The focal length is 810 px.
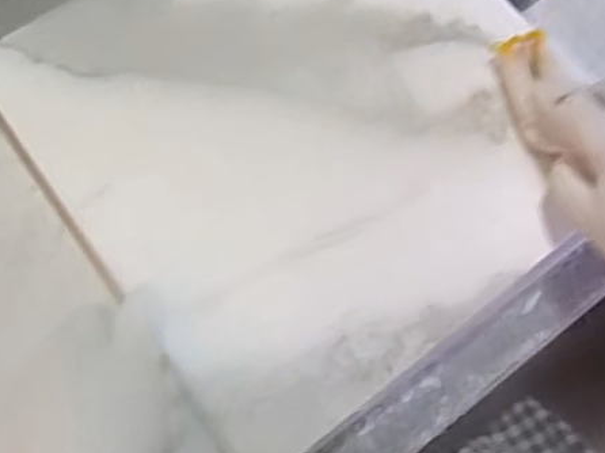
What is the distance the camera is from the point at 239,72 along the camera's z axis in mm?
493

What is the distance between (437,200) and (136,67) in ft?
0.655

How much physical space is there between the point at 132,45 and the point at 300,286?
7.21 inches

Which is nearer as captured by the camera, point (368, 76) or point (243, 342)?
point (243, 342)

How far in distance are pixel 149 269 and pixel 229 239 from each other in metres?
0.047

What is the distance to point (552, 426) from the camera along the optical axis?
0.549 m

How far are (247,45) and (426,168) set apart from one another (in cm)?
13.3

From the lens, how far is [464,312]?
0.458 metres

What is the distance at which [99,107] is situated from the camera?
0.482 meters

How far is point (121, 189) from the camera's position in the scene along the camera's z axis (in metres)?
0.467

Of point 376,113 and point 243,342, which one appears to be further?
point 376,113

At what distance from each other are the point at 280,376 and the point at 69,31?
0.808 ft

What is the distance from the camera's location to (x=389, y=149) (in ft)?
1.589

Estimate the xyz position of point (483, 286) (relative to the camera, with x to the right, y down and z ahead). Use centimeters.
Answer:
(10.2, 3.3, 46.3)

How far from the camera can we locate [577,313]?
500 mm

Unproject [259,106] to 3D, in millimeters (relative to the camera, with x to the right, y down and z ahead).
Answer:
(-26, -73, 488)

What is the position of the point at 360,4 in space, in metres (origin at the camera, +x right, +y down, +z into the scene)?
(0.036, -0.140, 0.503)

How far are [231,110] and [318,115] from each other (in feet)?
0.173

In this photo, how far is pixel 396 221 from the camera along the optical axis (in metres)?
0.472

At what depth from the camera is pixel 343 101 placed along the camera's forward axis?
0.488 meters

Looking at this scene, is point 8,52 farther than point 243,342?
Yes
